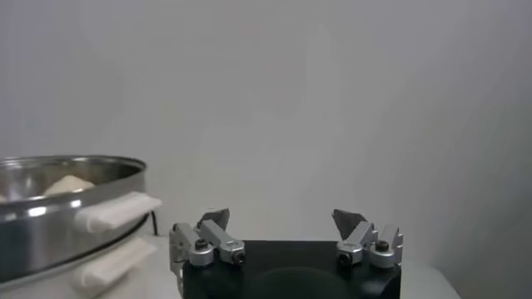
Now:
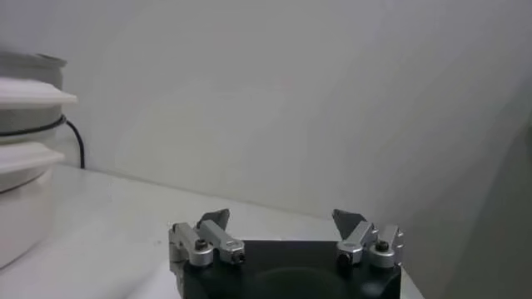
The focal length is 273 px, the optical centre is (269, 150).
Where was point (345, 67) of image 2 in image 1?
[376, 116]
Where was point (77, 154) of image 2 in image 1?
[151, 225]
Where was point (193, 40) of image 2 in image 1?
[235, 114]
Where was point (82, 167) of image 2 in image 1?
[156, 235]
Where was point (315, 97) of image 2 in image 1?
[352, 148]
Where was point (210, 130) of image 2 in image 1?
[260, 189]
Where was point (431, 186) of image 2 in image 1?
[487, 218]
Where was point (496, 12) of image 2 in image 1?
[518, 42]
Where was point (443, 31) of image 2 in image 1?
[466, 69]
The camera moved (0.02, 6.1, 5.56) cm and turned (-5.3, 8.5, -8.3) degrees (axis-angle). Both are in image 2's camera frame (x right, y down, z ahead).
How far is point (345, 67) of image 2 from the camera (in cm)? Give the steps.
Match in image 1: (376, 116)
Lens distortion: small
Without the rotation = (376, 116) rotated by (5.3, -8.5, 8.3) degrees = (338, 105)
Shift in y = 105 - 67 = 38 px
Pixels from centre = 105 - 150 = -45 px
Depth = (focal length * move down - pixels from centre * move ahead) / shift = (273 * 6.1 - (-45) * 5.56) / 38 = (1665.3 - (-250.2)) / 38 = 1915.5 / 38 = 50.4 cm
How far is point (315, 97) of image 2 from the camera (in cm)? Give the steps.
Match in image 1: (352, 148)
Lens distortion: small
Without the rotation = (352, 148) rotated by (5.3, -8.5, 8.3) degrees = (311, 132)
Shift in y = 132 - 97 = 35 px
Pixels from centre = 132 - 150 = -18 px
Depth = (focal length * move down - pixels from centre * move ahead) / shift = (273 * 6.1 - (-18) * 5.56) / 35 = (1665.3 - (-100.08)) / 35 = 1765.38 / 35 = 50.4 cm
